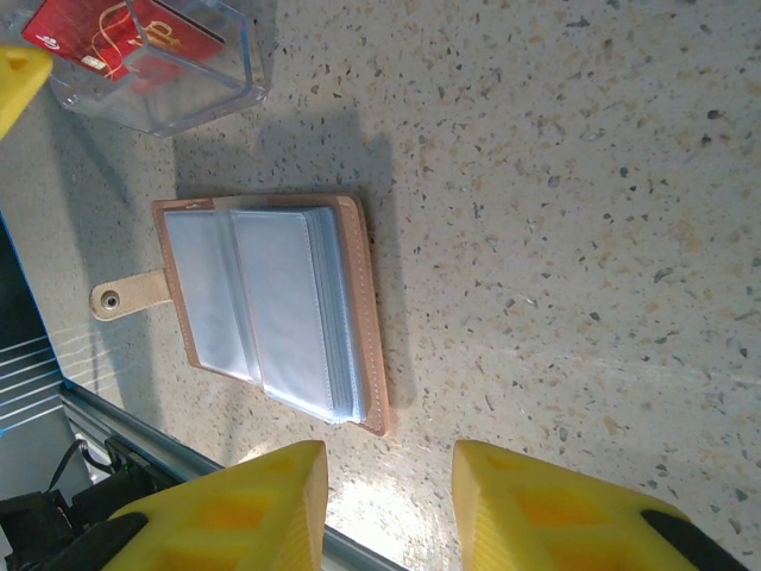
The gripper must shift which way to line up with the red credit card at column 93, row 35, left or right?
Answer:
Measured against the claw, the red credit card at column 93, row 35 lies left.
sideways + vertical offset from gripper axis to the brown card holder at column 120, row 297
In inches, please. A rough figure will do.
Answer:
The in-plane displacement from the gripper axis to the brown card holder at column 120, row 297 amounts to 6in left and 2in down.
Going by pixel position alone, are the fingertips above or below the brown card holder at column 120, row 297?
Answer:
In the photo, the fingertips are below the brown card holder at column 120, row 297.
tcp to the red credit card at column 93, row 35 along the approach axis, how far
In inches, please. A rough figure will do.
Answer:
Along the tool axis, the red credit card at column 93, row 35 sits beyond the tool tip by 6in.
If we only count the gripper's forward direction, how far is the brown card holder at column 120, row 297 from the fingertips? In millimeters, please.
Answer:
For the fingertips to be even with the brown card holder at column 120, row 297, the arm must advance 166mm.
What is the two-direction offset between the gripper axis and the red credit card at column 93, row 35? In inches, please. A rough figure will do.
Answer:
To center the red credit card at column 93, row 35 on the tool axis, the gripper moves 5in left and 3in up.
